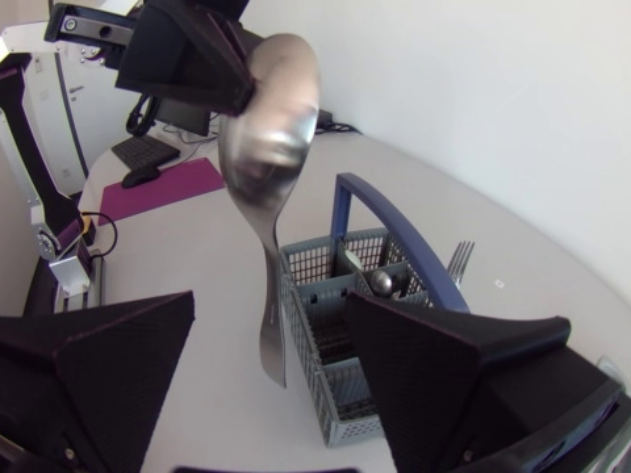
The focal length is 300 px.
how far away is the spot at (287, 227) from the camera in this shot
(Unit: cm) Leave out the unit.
58.7
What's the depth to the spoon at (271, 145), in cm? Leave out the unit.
8.8
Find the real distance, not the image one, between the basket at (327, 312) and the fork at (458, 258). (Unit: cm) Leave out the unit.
16.0
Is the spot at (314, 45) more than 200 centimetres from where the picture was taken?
no
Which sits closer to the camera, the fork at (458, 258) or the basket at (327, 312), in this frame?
fork
